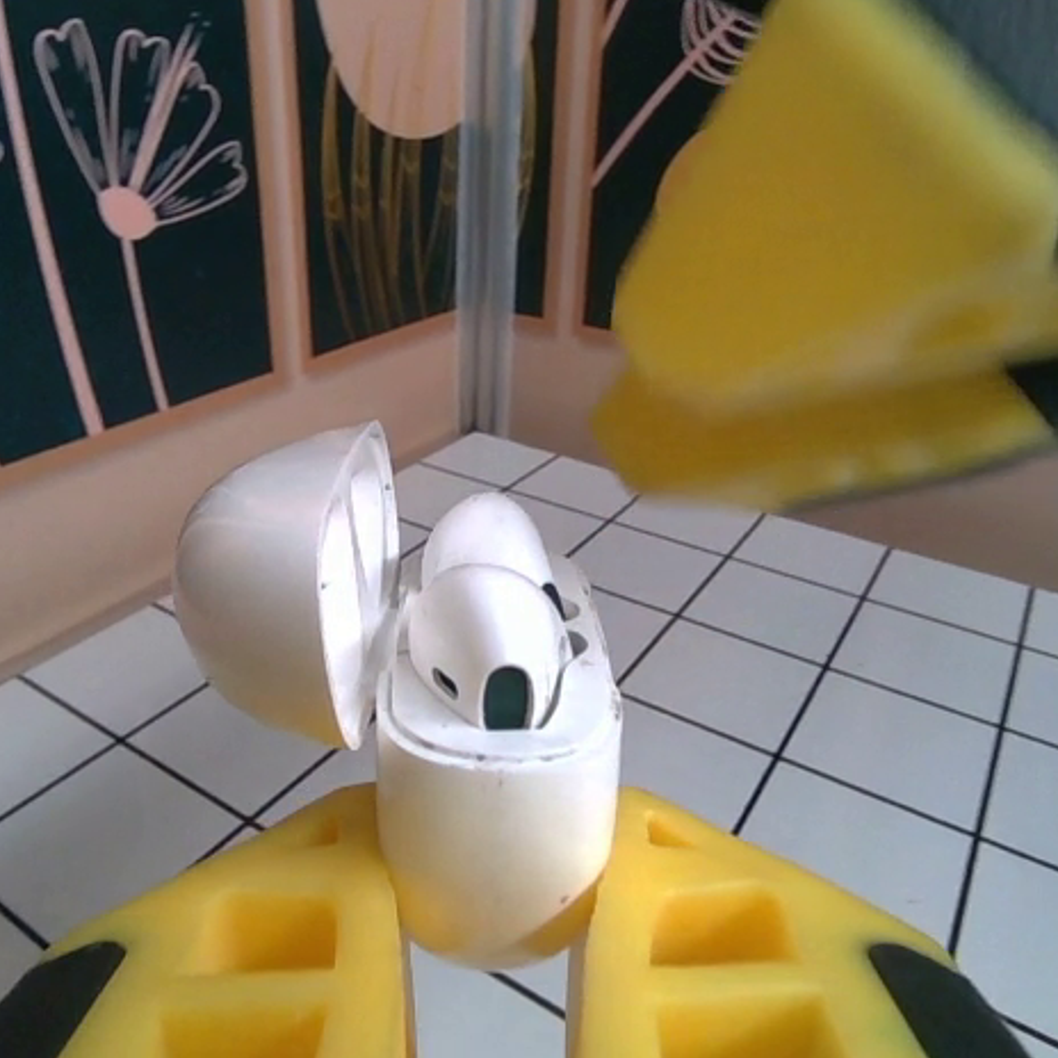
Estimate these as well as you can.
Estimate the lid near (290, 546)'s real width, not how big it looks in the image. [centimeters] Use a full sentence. The true width of the lid near (290, 546) is 1.9 cm.
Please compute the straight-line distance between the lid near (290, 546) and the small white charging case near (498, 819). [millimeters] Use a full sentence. The 3D distance between the lid near (290, 546) and the small white charging case near (498, 819) comes to 25 mm.
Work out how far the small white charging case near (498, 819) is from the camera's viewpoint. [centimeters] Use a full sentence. Measured from the camera, the small white charging case near (498, 819) is 6.6 cm away.
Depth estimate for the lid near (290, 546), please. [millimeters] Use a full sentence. The lid near (290, 546) sits 67 mm from the camera.
